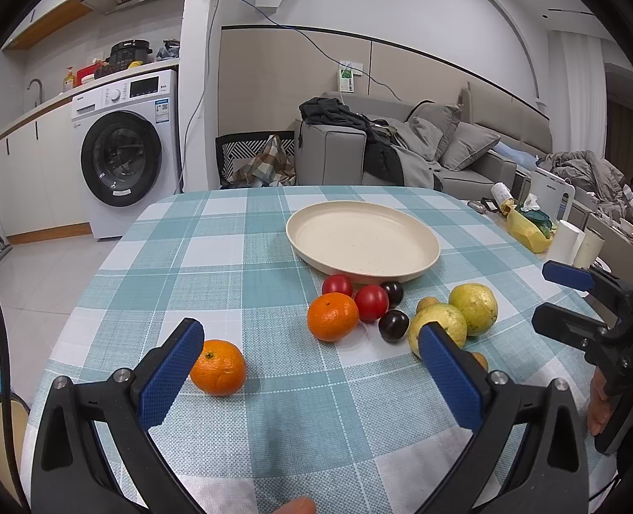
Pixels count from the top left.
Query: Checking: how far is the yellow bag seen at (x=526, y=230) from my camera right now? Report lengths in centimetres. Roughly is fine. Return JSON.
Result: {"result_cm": 52}
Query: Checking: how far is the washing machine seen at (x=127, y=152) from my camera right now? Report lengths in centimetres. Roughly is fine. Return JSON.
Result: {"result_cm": 96}
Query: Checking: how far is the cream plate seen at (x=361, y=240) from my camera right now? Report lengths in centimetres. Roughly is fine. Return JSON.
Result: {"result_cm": 34}
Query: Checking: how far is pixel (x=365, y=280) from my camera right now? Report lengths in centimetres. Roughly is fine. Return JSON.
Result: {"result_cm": 24}
